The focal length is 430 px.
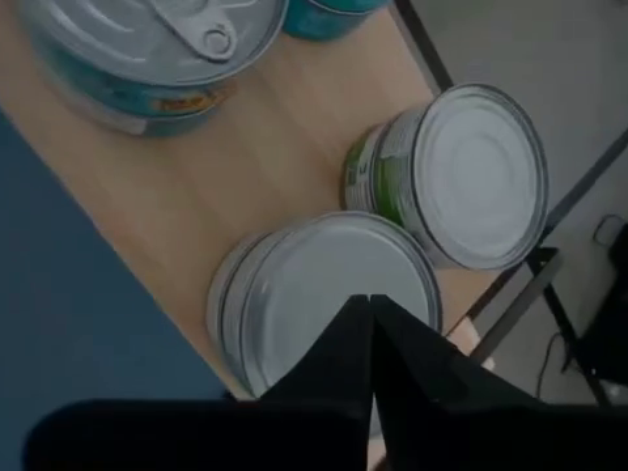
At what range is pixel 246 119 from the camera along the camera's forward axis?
0.21m

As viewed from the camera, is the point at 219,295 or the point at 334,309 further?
the point at 219,295

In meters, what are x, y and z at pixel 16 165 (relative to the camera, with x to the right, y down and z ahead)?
(-0.132, -0.031, 0.192)

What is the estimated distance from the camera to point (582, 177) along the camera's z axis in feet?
6.26

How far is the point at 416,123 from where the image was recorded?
178 mm

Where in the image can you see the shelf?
(232, 183)

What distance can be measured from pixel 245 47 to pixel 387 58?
0.421 feet

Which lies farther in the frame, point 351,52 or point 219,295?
point 351,52

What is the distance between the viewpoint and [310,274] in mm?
157

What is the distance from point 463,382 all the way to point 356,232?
0.10m

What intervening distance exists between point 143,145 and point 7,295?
0.453 feet

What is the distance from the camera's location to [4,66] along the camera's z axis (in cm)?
16.5

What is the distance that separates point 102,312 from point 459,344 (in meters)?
0.22

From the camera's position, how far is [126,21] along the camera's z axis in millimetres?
123

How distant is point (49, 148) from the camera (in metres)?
0.17

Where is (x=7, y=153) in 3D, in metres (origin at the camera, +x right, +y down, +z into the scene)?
(-0.133, -0.035, 0.188)

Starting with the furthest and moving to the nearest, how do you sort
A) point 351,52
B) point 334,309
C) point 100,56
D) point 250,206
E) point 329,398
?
point 351,52, point 250,206, point 334,309, point 100,56, point 329,398

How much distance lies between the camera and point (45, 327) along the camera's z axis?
0.26 meters
